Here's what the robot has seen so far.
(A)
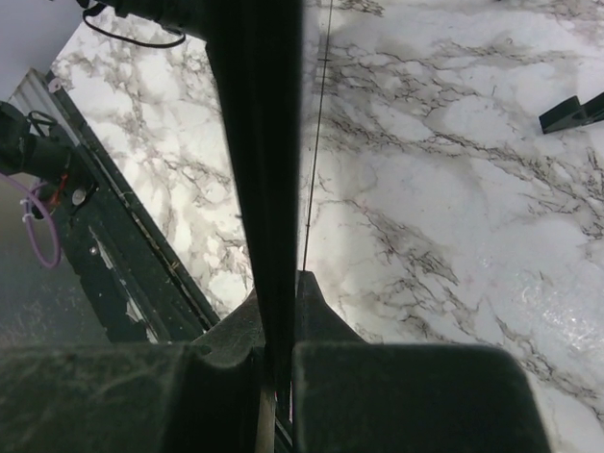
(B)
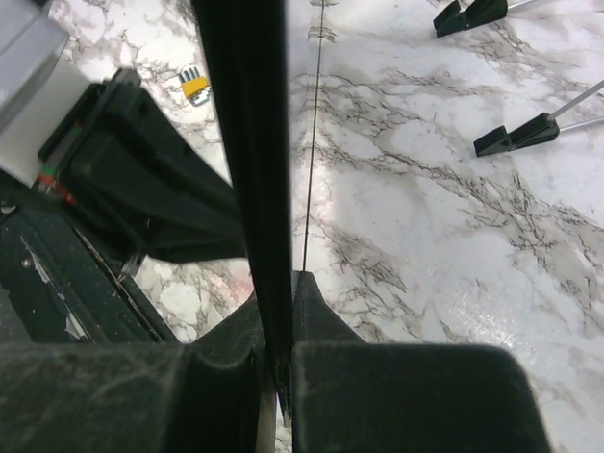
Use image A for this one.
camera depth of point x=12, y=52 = 73.4 cm.
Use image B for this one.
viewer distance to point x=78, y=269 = 48.1 cm.
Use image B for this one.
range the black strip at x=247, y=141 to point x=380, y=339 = 33.4 cm.
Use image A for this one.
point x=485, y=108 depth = 35.2 cm.
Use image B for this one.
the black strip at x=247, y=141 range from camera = 5.1 cm.
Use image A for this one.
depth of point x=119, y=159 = 57.5 cm.
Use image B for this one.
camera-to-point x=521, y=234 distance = 34.1 cm.
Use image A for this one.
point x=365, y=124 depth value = 40.4 cm.
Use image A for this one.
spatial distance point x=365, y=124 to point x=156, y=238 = 30.8 cm.
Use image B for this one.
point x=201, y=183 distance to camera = 21.0 cm.
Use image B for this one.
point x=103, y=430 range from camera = 3.0 cm.
